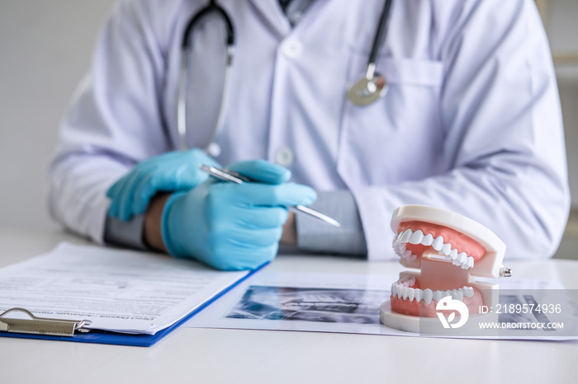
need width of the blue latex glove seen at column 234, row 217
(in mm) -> Approximately 98 millimetres.
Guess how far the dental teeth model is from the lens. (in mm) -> Approximately 703 millimetres.
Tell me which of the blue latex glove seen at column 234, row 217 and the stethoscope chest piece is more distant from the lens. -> The stethoscope chest piece.
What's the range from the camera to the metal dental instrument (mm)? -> Approximately 885 millimetres.
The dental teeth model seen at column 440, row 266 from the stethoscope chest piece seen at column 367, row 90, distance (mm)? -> Approximately 408 millimetres.
